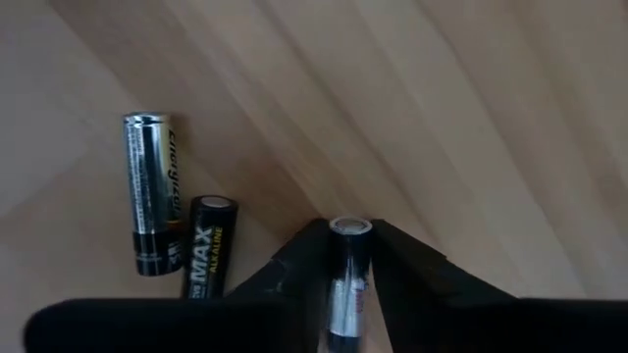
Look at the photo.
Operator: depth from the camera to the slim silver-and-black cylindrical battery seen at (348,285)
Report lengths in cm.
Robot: 9.8 centimeters from the camera.
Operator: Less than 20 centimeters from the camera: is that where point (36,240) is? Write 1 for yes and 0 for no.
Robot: 1
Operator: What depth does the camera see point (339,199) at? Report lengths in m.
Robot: Depth: 0.108 meters.
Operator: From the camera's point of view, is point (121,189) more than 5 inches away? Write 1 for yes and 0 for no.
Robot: 0
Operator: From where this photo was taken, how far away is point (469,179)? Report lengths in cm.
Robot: I'd say 10.9 centimeters.
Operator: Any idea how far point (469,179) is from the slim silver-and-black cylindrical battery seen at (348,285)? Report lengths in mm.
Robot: About 55 millimeters apart.
